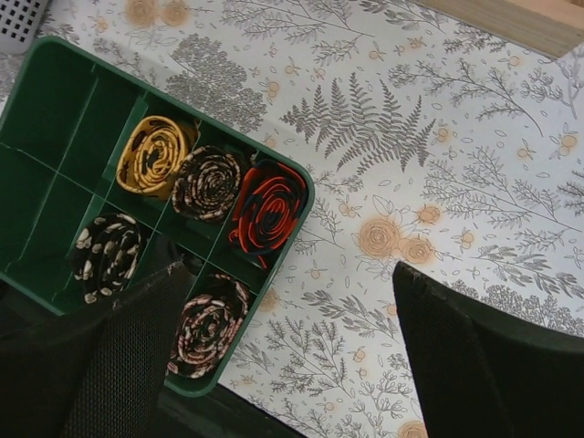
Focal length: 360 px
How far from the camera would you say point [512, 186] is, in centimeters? 35.2 centimeters
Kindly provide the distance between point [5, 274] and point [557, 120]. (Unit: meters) 0.561 meters
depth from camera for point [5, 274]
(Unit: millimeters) 351 millimeters
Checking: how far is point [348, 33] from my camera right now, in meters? 0.369 meters
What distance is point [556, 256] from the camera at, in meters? 0.350 meters
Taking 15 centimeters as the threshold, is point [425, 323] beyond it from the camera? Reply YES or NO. NO
